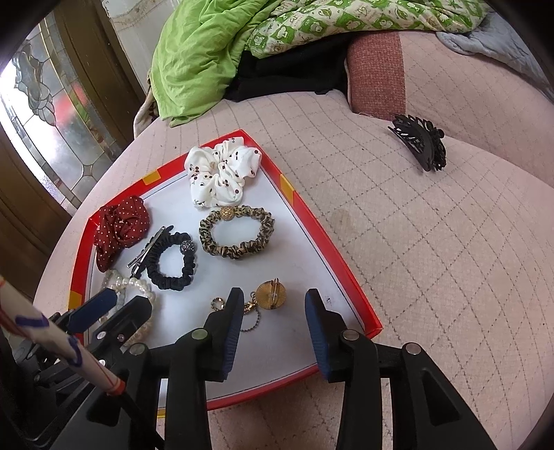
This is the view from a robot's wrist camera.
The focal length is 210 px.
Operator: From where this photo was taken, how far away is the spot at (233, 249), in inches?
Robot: Approx. 6.3 in
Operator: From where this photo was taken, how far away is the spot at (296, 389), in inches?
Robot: Approx. 4.4 in
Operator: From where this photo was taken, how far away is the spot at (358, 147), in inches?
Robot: Approx. 9.2 in
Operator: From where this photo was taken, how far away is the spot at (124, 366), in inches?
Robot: Approx. 2.1 in
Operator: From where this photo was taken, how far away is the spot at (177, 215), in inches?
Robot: Approx. 8.3 in
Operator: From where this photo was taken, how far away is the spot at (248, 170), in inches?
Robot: Approx. 7.2 in
